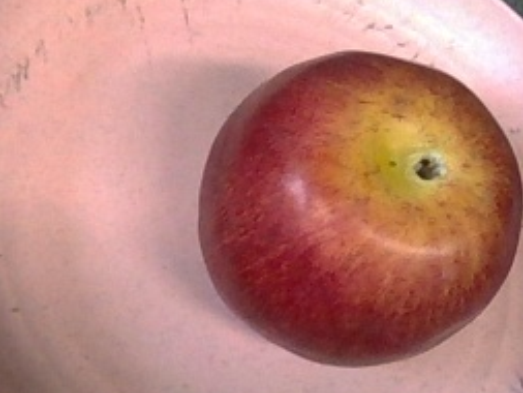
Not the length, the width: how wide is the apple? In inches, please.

roughly 3.1 in

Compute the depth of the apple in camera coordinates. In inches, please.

roughly 7.2 in

